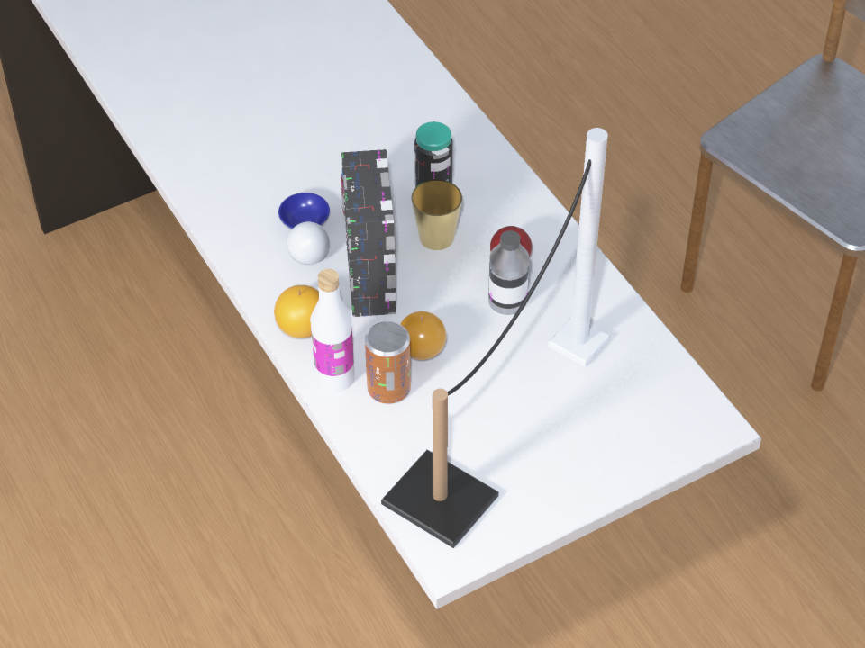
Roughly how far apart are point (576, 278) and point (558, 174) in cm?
170.4

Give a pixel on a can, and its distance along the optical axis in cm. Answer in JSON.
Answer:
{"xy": [387, 362], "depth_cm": 271.6}

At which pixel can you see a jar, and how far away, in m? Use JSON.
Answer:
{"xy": [433, 153], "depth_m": 2.954}

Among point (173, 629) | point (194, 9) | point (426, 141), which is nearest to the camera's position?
point (426, 141)

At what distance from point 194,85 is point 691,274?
1.363 metres

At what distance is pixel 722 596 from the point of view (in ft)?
12.056

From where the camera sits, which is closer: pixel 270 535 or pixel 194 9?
pixel 194 9

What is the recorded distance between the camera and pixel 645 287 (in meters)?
4.193

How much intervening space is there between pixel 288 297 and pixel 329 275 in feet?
0.644

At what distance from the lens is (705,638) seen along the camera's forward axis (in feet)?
11.856

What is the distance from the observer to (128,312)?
13.612 ft

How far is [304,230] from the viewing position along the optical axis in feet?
9.631

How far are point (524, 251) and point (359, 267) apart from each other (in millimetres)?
253

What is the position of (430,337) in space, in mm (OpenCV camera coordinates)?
(-3, 20, 2804)

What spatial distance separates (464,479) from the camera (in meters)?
2.691

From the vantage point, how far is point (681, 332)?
410.8cm

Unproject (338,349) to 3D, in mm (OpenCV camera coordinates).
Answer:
(-138, 38, 2736)

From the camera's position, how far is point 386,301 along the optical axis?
2885 mm

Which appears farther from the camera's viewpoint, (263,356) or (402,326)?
(263,356)
